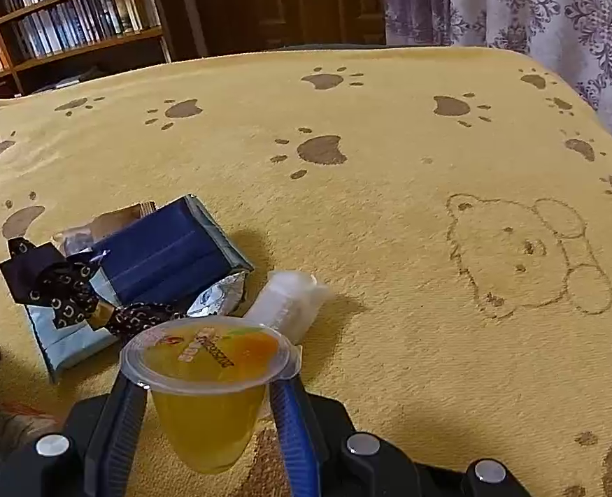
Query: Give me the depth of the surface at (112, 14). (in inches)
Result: 56.4
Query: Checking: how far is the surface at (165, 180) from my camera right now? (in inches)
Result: 12.3
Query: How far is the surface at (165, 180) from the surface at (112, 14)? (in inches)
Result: 62.2
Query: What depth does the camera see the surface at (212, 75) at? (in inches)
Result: 18.2
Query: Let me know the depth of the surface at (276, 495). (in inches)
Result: 5.8
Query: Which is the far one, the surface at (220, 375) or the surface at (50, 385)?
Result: surface at (50, 385)
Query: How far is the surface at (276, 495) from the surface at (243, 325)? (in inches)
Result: 3.1
